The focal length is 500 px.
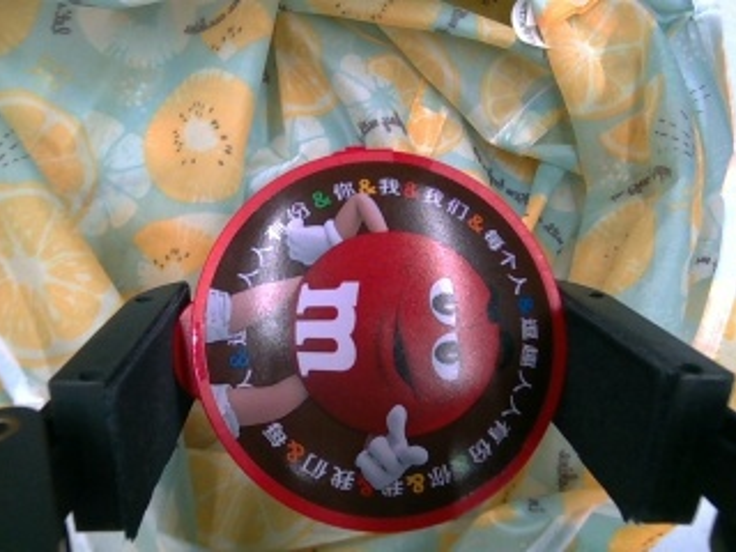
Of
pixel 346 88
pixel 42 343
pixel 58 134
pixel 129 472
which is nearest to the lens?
pixel 129 472

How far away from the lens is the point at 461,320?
0.087 m

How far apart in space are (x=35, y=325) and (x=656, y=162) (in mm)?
194

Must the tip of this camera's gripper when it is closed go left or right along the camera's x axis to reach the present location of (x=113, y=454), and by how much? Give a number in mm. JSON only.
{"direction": "left", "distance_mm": 32}

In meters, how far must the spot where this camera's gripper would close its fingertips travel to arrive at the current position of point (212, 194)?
0.082

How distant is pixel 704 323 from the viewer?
0.617ft

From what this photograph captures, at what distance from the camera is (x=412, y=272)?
87mm

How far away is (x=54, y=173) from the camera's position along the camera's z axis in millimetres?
157

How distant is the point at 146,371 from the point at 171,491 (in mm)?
63

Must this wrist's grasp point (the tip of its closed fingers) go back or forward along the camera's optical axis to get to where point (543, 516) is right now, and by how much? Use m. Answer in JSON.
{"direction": "forward", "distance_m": 0.036}

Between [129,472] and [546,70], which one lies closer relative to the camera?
[129,472]

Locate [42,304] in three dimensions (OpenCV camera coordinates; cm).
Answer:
(-8.9, 0.8, 12.9)

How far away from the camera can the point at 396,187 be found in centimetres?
8.7

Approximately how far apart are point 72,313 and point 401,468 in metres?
0.102

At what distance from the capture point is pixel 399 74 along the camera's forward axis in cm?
19.6

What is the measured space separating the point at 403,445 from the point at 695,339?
154 mm

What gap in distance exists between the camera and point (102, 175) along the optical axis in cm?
16.9

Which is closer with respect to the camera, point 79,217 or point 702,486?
point 702,486

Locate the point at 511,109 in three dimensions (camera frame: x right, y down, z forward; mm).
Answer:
(56, -66, 203)

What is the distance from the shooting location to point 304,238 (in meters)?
0.084

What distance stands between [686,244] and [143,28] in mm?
193

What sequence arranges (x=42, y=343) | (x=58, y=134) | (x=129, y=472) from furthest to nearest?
(x=58, y=134) > (x=42, y=343) > (x=129, y=472)

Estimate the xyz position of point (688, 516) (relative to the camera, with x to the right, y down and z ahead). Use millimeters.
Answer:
(46, 35, 76)

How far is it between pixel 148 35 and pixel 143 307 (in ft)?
0.441

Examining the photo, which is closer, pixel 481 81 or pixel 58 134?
pixel 58 134

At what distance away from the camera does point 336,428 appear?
83mm

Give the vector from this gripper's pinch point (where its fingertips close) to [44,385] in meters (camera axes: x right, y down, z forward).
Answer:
(-0.084, 0.020, 0.011)
